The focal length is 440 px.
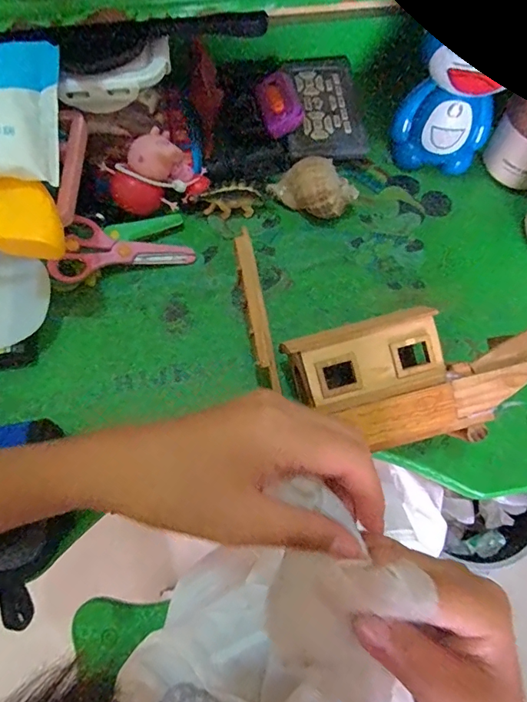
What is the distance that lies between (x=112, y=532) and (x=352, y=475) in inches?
32.71

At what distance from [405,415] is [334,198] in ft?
0.694

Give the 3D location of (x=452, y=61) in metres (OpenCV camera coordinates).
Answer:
(0.148, -0.226, 0.348)

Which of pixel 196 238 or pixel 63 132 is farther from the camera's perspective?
pixel 196 238

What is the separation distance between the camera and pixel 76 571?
2.777ft

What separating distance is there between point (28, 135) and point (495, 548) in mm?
819

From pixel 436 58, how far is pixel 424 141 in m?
0.083

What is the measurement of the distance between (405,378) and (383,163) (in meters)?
0.262

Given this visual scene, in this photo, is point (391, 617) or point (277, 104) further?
point (277, 104)

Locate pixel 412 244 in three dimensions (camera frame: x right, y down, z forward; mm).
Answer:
(143, -102, 426)

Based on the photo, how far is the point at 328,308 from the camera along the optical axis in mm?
402

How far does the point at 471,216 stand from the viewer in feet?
1.440

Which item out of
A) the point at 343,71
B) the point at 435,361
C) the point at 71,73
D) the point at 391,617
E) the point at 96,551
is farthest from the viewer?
the point at 96,551

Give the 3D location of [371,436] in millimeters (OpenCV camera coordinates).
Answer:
(71, 56, 293)

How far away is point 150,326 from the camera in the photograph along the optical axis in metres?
0.390

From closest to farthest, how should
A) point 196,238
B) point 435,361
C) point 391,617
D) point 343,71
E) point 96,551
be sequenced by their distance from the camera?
point 391,617 < point 435,361 < point 196,238 < point 343,71 < point 96,551

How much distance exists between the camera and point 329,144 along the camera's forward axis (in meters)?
0.439

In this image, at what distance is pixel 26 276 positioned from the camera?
0.370 meters

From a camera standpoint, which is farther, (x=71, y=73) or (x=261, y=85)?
(x=261, y=85)

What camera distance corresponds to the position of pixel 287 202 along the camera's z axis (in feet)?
1.392

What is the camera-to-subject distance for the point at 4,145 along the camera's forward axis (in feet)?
0.968

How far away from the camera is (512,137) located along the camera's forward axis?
41.4 centimetres

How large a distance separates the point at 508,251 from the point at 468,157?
0.105m
